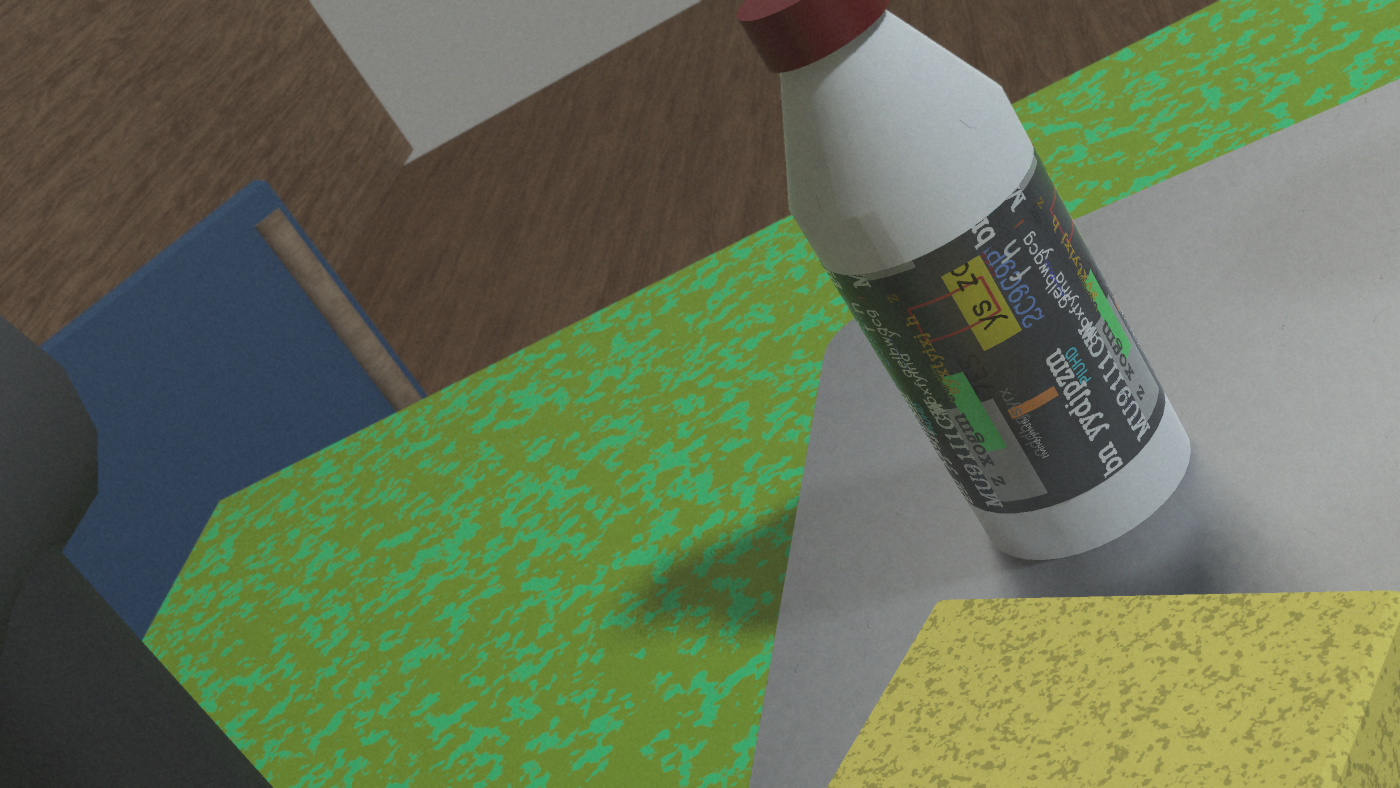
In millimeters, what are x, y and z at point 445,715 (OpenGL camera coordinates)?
(-73, -93, -521)

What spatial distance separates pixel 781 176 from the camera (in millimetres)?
3460

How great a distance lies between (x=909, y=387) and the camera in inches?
16.14

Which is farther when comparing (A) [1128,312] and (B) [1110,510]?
(A) [1128,312]

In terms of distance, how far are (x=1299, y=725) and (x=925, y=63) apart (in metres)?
0.158

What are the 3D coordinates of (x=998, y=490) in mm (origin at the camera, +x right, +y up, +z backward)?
(69, -22, -415)

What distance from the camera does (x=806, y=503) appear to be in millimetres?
504

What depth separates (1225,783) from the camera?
0.293 m

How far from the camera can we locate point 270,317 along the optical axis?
1.631 metres

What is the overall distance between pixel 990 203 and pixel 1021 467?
0.064m

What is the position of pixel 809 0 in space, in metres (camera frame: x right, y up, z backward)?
(0.022, 0.080, -0.368)

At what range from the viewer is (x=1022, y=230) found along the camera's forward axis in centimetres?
38.6

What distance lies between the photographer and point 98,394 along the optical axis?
1559 millimetres

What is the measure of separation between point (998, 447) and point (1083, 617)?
0.068 meters

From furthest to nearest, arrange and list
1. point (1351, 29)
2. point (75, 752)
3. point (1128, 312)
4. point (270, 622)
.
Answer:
point (270, 622), point (1351, 29), point (1128, 312), point (75, 752)

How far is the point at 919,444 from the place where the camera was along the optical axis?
1.629 feet

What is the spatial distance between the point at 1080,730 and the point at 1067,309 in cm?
10.8

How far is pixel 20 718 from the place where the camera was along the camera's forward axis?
0.307 m

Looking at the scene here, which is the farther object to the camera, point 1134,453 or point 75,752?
point 1134,453

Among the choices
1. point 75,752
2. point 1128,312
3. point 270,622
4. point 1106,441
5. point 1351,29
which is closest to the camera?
point 75,752

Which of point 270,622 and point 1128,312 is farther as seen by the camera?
point 270,622

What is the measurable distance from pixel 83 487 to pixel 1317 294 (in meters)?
0.296

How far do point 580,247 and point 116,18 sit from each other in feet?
4.401
